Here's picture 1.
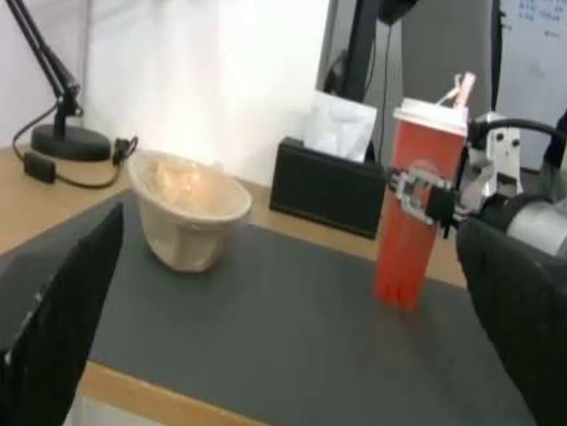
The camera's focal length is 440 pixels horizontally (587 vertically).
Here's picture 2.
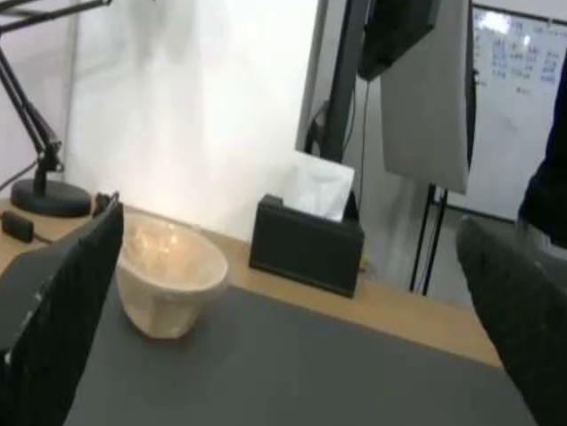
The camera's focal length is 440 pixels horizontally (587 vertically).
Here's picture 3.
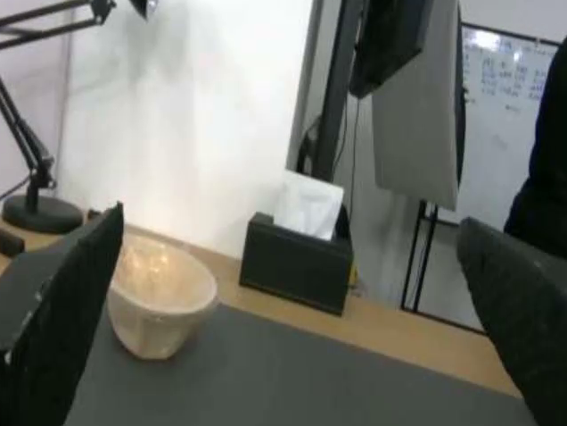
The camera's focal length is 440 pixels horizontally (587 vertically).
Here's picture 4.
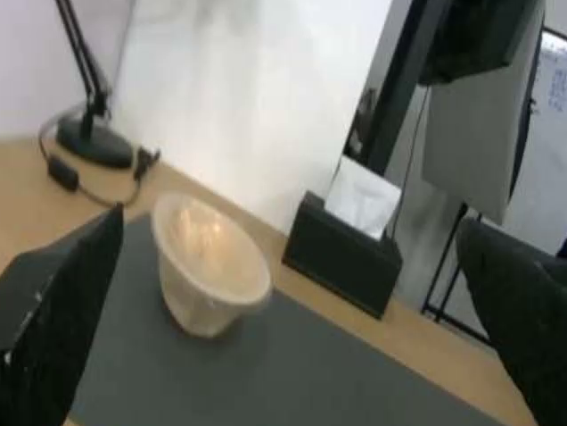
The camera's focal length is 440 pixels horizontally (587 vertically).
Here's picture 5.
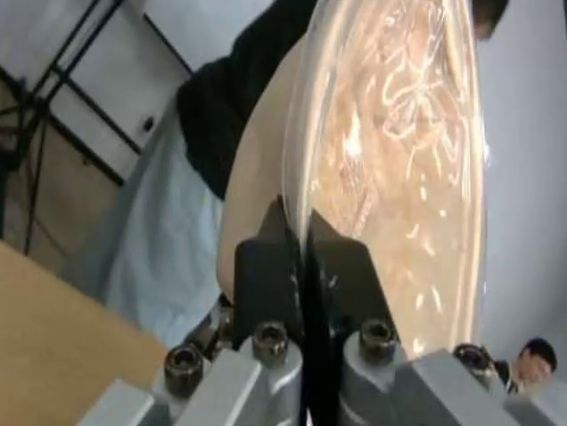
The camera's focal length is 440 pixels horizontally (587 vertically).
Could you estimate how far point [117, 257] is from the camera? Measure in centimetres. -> ~102.1 cm
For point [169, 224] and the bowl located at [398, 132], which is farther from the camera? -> Point [169, 224]
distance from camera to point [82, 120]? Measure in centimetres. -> ~241.8 cm
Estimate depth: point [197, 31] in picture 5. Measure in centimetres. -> ~232.3 cm
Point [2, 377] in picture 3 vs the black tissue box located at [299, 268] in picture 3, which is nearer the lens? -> Point [2, 377] in picture 3
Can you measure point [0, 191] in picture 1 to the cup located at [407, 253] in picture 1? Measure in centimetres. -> ~53.6 cm
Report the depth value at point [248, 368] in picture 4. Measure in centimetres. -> ~48.0 cm
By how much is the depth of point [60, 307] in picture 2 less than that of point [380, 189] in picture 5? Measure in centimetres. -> 11.1 cm
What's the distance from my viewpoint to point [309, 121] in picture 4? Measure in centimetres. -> ~91.4 cm
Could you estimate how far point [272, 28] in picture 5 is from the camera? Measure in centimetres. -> ~100.1 cm
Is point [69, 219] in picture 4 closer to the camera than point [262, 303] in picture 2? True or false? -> True
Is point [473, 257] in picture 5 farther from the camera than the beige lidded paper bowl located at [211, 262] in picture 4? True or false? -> False
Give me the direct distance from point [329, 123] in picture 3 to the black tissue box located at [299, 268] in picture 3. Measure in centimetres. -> ~37.8 cm
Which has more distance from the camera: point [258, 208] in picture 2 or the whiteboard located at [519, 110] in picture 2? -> The whiteboard located at [519, 110] in picture 2
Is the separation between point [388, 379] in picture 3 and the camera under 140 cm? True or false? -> True
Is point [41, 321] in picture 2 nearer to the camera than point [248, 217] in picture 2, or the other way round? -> Point [41, 321] in picture 2
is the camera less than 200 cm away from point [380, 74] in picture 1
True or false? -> False
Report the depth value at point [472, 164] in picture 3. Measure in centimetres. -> ~268.0 cm
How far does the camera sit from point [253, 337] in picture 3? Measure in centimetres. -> ~60.8 cm
